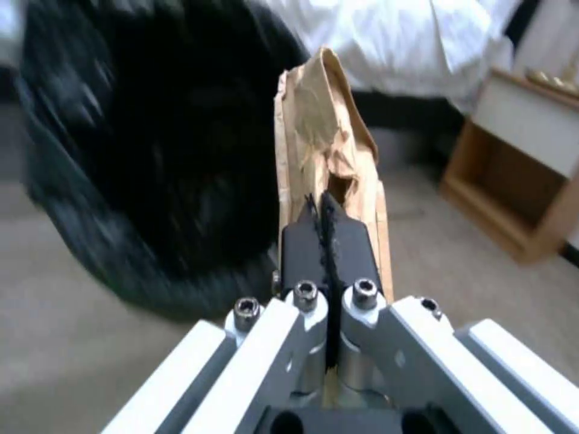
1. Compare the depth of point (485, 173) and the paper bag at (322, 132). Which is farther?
point (485, 173)
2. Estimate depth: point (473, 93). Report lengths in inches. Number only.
46.3
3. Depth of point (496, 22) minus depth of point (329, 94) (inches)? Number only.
39.8
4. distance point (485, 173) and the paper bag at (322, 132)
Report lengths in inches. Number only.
63.2
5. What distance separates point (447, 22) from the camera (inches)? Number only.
37.2
